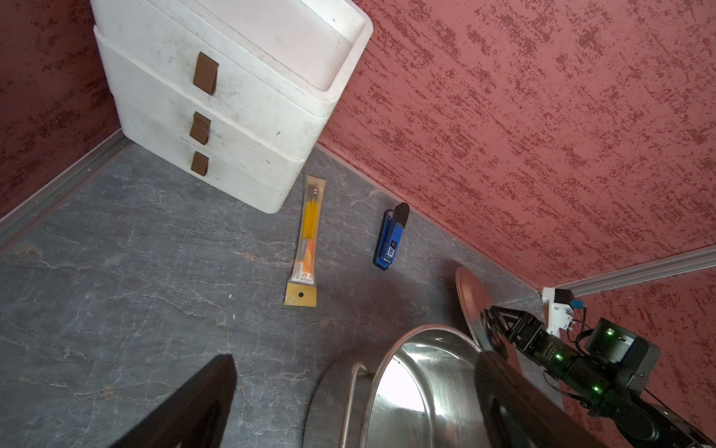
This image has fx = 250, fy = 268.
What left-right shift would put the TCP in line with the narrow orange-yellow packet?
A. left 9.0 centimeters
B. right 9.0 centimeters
A
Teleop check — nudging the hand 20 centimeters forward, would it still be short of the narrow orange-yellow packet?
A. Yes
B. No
A
